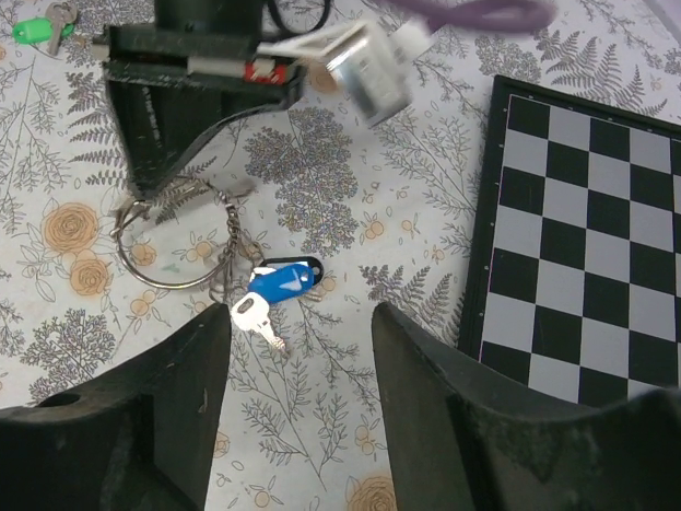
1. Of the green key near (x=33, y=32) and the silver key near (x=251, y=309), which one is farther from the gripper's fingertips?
the green key
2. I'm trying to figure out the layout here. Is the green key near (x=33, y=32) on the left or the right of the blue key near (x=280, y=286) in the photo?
left
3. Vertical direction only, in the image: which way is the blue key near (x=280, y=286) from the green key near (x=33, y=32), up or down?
down
